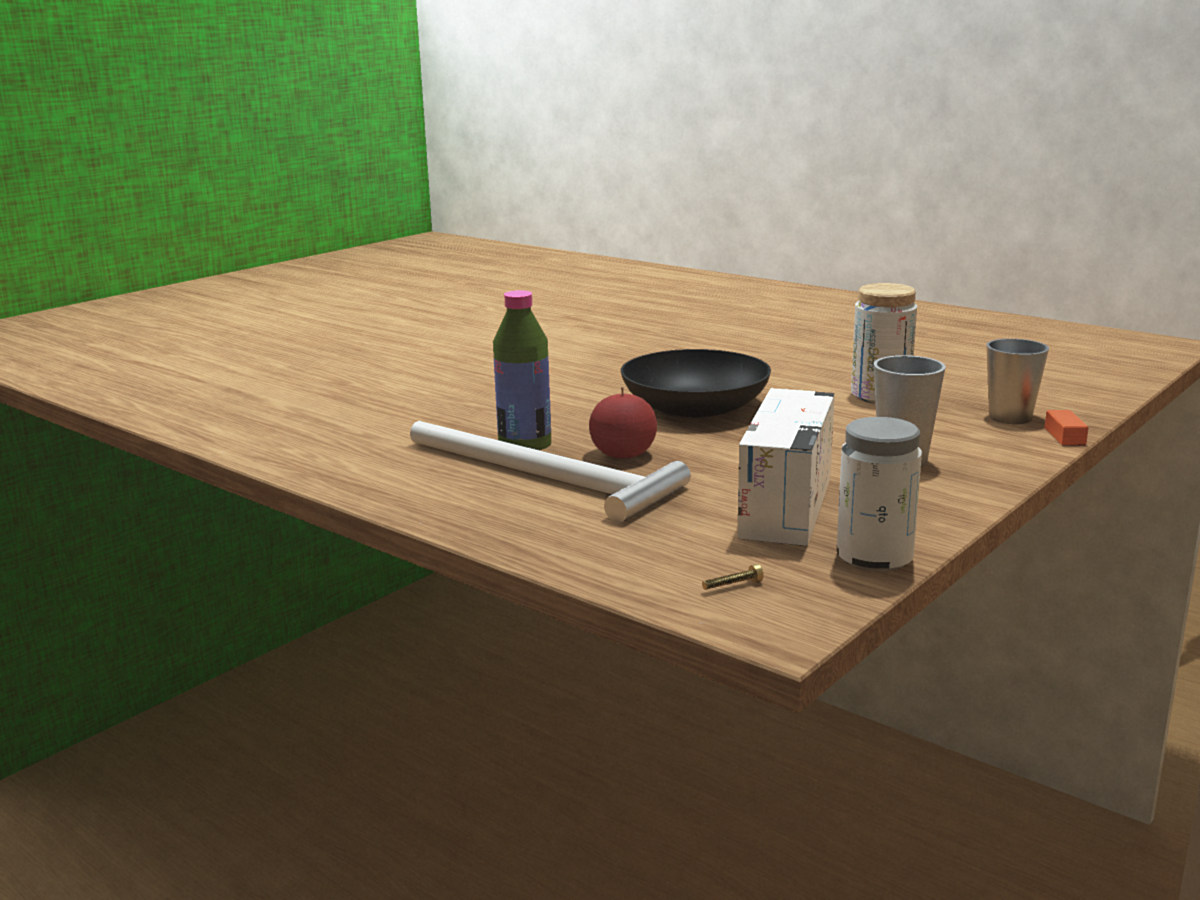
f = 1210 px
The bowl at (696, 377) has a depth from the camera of 1.51 meters.
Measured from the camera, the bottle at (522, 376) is 1.29 meters away.
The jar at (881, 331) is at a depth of 1.41 meters.
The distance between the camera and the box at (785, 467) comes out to 1.06 meters.
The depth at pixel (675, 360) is 1.52 meters.
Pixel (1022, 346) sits 1.39 meters from the camera.
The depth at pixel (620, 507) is 1.13 meters.
